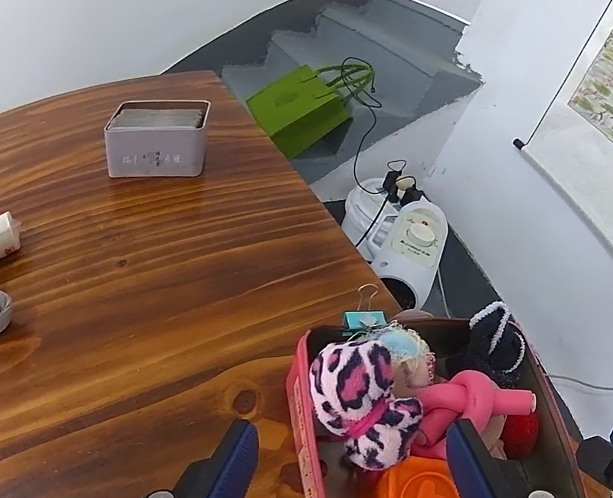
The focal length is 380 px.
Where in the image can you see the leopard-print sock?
(365, 400)

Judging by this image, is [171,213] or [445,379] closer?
[445,379]

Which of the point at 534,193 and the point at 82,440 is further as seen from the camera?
the point at 534,193

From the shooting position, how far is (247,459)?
95mm

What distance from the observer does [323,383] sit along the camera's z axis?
167 millimetres

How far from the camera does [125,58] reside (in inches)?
57.93

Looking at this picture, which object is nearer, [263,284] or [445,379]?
[445,379]

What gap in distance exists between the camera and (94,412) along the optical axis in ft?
0.675

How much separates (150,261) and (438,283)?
130.5 cm

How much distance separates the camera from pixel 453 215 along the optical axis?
1349 millimetres

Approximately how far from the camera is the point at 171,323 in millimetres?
267

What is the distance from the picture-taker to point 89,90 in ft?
1.780

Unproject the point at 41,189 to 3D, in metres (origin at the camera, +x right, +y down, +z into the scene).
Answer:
(-0.299, -0.084, 0.350)

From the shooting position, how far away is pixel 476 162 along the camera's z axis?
1.216 m

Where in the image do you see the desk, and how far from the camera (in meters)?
[132, 327], 0.258 meters

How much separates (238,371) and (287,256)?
0.399 ft

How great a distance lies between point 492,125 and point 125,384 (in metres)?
1.280

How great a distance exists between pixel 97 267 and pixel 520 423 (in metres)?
0.355

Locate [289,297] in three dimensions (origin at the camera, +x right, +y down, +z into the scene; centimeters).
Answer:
(-1.4, 3.9, 30.7)
